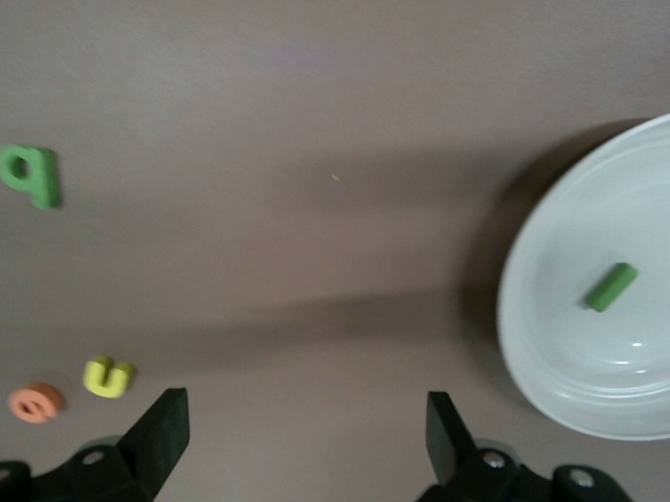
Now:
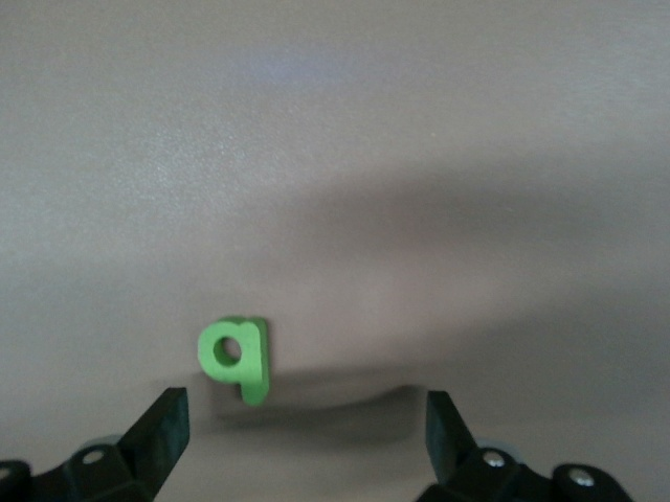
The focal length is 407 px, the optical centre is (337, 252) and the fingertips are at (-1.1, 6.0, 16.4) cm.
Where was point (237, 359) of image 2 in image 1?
[27, 174]
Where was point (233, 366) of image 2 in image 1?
[24, 179]
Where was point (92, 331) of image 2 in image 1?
out of view
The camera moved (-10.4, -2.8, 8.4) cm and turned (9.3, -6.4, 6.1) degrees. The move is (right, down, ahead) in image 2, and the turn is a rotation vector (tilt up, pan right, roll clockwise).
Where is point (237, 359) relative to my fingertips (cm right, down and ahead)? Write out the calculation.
Match in image 1: (27, 174)
Lens distortion: small
With the camera's turn undone = (27, 174) rotated by (-9.3, 6.4, -6.1) degrees = (94, 272)
Parallax in x = 94 − 237 = -143 px
Pixels from centre = 94 − 337 = -243 px
Depth = (focal length × move right − pixels from centre × move ahead) / parallax = (407 × (-10.4) − (-243) × 8.4) / (-143) = (-4232.8 − (-2041.2)) / (-143) = -2191.6 / (-143) = 15.3 cm
Right of the camera = (x − centre x) × depth / focal length = (237 − 337) × 15.3 / 407 = -3.8 cm
Down from the camera = (y − centre y) × depth / focal length = (359 − 252) × 15.3 / 407 = 4.0 cm
Offset = (right, down, depth) − fingertips = (-3.8, 4.0, 15.3) − (-1.1, 6.0, 16.4) = (-2.7, -2.0, -1.1) cm
Is that point where the fingertips would close? no
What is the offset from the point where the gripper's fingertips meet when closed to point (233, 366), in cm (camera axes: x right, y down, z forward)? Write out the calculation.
Match in image 1: (24, 179)
Lens distortion: small
With the camera's turn undone = (24, 179) rotated by (-9.3, 6.4, -6.1) degrees = (91, 277)
Parallax in x = 91 − 233 = -142 px
Pixels from centre = 91 − 337 = -246 px
Depth = (focal length × move right − pixels from centre × move ahead) / parallax = (407 × (-10.4) − (-246) × 8.4) / (-142) = (-4232.8 − (-2066.4)) / (-142) = -2166.4 / (-142) = 15.3 cm
Right of the camera = (x − centre x) × depth / focal length = (233 − 337) × 15.3 / 407 = -3.9 cm
Down from the camera = (y − centre y) × depth / focal length = (366 − 252) × 15.3 / 407 = 4.3 cm
Offset = (right, down, depth) − fingertips = (-3.9, 4.3, 15.3) − (-1.1, 6.0, 16.4) = (-2.8, -1.7, -1.1) cm
Is that point where the fingertips would close? no
